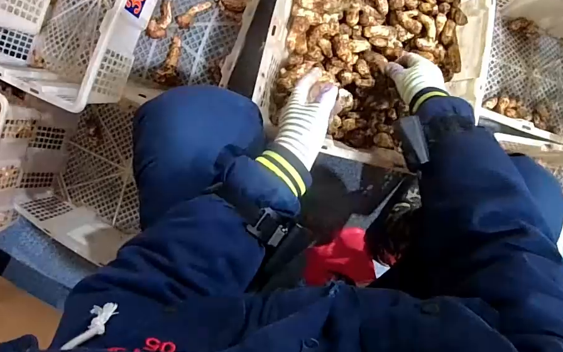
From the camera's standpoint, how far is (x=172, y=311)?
280mm

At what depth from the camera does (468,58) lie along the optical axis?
1.954 feet

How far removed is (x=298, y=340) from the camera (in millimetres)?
224

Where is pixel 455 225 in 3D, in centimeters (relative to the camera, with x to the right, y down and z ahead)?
(17.4, 5.4, 36.0)

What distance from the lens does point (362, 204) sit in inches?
35.66

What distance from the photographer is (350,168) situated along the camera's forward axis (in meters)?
0.903

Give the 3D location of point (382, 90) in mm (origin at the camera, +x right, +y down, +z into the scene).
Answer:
(178, -149, 648)

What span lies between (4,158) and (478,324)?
2.808ft

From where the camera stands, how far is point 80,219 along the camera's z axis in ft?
2.851

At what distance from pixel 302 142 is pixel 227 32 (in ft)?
1.775

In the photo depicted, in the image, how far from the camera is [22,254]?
95.3cm

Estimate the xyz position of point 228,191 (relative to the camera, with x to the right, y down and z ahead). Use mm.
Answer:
(-58, 18, 417)

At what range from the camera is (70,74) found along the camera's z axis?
72.9cm

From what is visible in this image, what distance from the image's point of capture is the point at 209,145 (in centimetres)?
45.8
